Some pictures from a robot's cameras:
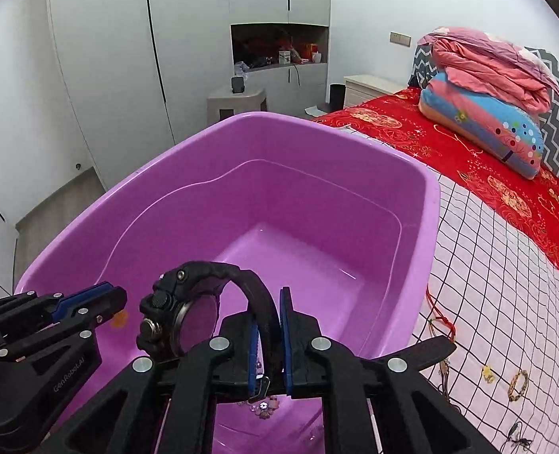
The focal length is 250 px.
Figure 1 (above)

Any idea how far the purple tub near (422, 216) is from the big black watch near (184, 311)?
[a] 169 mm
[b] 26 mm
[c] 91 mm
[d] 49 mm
[a]
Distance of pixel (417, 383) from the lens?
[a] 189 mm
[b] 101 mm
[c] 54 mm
[c]
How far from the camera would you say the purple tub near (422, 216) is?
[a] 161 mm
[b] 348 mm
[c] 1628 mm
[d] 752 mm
[a]
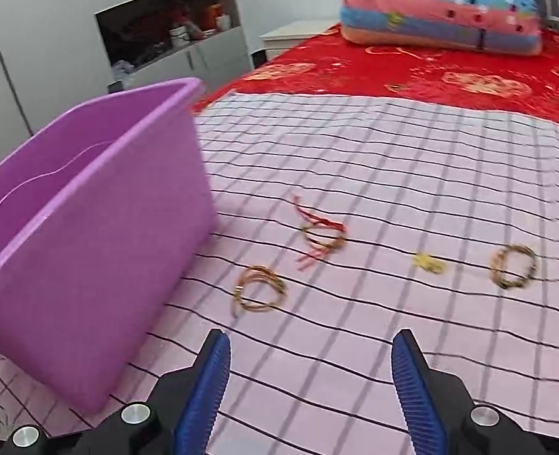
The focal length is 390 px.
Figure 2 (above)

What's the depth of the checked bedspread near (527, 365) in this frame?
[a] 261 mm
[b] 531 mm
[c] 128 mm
[a]
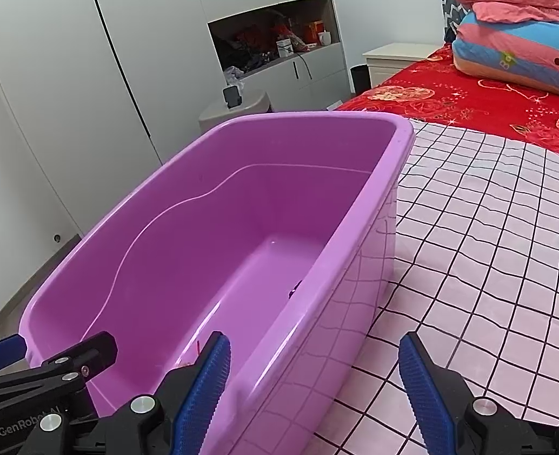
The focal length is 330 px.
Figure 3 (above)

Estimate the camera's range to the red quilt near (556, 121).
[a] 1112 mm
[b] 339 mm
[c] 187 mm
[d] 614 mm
[d]
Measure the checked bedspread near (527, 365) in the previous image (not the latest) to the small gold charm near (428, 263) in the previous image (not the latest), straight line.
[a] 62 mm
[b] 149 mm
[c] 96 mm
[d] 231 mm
[b]
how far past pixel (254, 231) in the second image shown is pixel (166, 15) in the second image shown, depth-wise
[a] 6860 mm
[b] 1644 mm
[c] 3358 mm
[b]
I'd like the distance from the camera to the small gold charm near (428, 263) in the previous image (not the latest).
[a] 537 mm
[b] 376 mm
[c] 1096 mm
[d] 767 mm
[b]
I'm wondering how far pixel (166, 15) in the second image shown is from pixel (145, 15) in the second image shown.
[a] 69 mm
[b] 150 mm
[b]
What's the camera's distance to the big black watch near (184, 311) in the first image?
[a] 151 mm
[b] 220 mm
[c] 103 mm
[c]
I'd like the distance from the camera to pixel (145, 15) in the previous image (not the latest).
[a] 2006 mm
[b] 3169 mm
[a]
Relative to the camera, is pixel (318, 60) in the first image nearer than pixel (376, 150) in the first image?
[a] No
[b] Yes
[a]
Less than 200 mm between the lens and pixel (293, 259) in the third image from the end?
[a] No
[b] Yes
[a]
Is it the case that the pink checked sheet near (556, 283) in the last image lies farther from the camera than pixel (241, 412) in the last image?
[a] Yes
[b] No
[a]
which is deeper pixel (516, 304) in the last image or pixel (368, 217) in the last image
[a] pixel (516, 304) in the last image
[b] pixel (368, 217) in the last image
[a]
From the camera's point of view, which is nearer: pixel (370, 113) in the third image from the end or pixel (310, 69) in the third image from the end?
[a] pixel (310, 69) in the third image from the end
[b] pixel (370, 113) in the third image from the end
[b]
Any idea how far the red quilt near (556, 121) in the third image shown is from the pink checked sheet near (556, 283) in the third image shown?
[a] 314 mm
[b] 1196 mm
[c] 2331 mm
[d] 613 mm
[d]
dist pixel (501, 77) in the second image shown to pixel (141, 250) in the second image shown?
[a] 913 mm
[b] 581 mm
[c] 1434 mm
[a]
